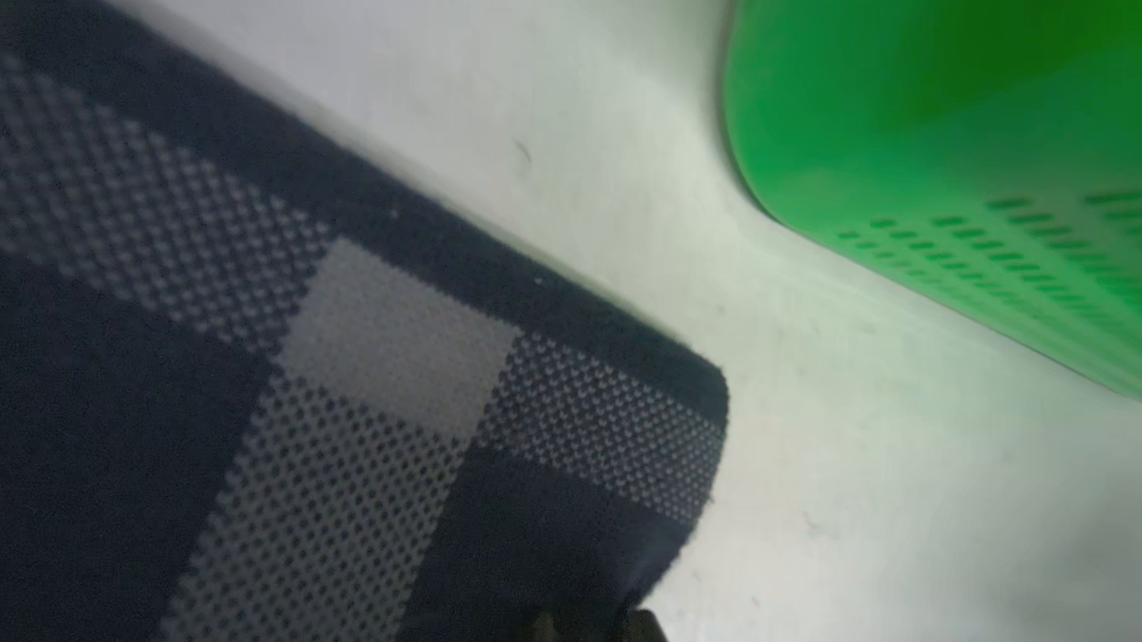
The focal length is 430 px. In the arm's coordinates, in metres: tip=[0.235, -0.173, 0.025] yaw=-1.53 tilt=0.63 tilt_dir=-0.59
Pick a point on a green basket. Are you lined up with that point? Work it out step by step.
Green basket: at (935, 98)
Going straight down, the gripper lands at: (549, 606)
Gap right in the picture ≈ 0.046 m
Gap up in the picture ≈ 0.089 m
Picture right, in the arm's axes = (cos(yaw), sin(yaw)) = (cos(-1.53), sin(-1.53)) = (0.041, -0.999)
Picture up, in the arm's axes = (-sin(yaw), cos(yaw)) = (0.999, 0.041)
Move = gap right × picture right + gap up × picture up = 0.046 × (0.041, -0.999) + 0.089 × (0.999, 0.041) = (0.091, -0.042) m
Target = tip + move = (0.235, -0.173) + (0.091, -0.042) = (0.326, -0.215) m
Length of the move = √(0.091² + (-0.042)²) = 0.100 m
Lined up (within 0.02 m)? 0.100 ≥ 0.02, so no
